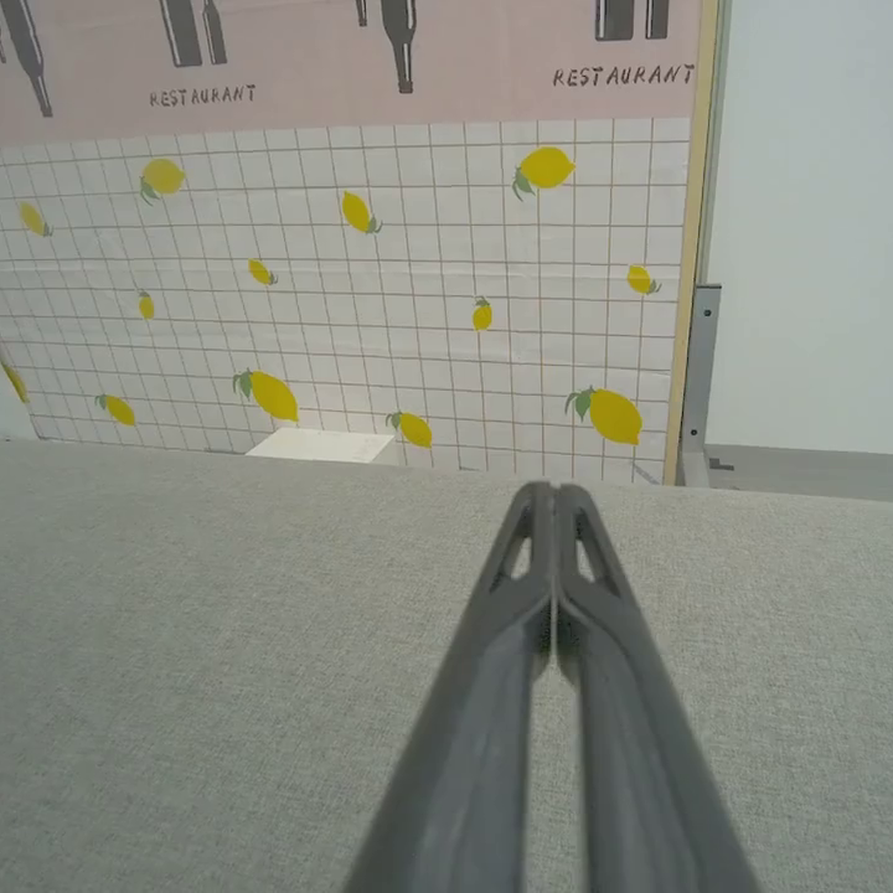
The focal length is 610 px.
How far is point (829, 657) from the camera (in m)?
0.290
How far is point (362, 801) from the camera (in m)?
0.228
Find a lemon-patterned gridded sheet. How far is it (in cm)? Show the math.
Position in the image: (407, 280)
Opposite edges: (309, 128), (309, 427)
Apparent size = 427 - 128 = 299 px
Physical size ≈ 47.6 cm
Distance = focal length · physical size / apparent size = 610 · 47.6 / 299 = 97.1 cm
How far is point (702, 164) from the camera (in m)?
0.778
